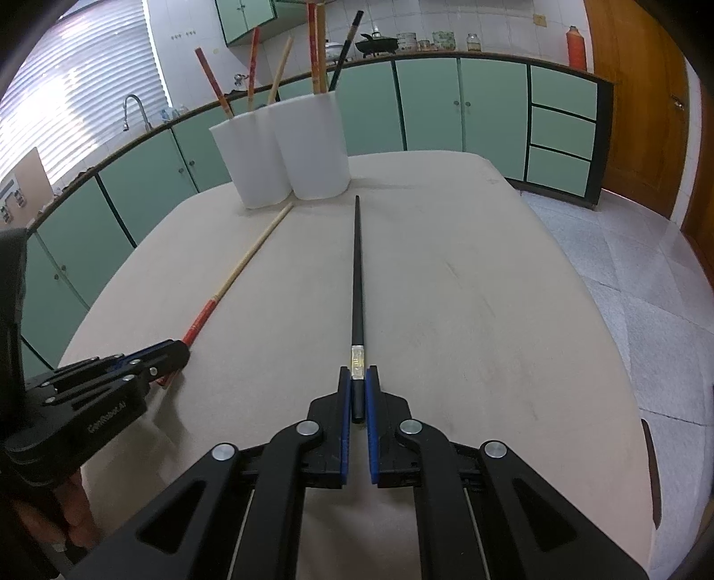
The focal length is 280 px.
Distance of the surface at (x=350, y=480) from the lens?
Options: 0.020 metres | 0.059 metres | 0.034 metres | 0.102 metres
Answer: 0.102 metres
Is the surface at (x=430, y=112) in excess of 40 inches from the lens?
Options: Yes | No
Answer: Yes
